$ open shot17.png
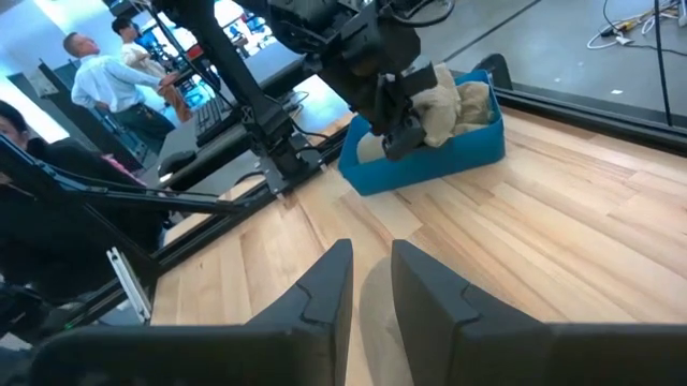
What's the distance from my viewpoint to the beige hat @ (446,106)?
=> About 18.2 inches.
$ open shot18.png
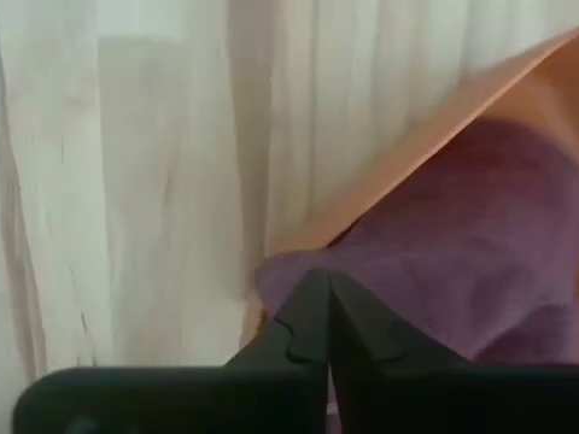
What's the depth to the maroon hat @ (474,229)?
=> It's roughly 7.2 inches from the lens.
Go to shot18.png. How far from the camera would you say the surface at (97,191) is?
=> It's roughly 8.4 inches from the lens.
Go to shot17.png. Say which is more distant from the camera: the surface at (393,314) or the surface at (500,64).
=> The surface at (500,64), I'd say.
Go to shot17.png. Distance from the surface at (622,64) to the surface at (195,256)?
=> Straight line: 94.0 inches.
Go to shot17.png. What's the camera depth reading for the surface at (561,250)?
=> Roughly 14.0 inches from the viewpoint.
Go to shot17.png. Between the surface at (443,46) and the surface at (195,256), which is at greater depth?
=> I think the surface at (443,46).
